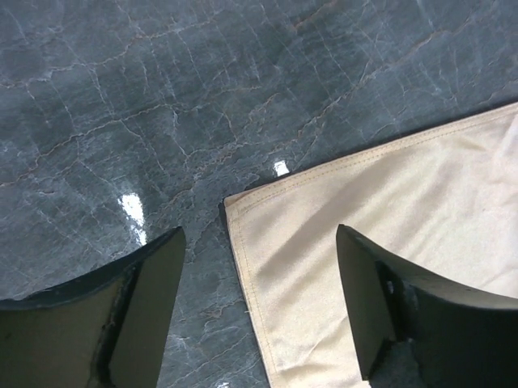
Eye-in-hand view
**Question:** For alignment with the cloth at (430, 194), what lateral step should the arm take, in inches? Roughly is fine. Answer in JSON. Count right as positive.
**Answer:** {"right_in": 5}

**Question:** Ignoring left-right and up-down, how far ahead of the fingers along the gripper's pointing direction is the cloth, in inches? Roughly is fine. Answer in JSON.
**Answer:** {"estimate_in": 2}

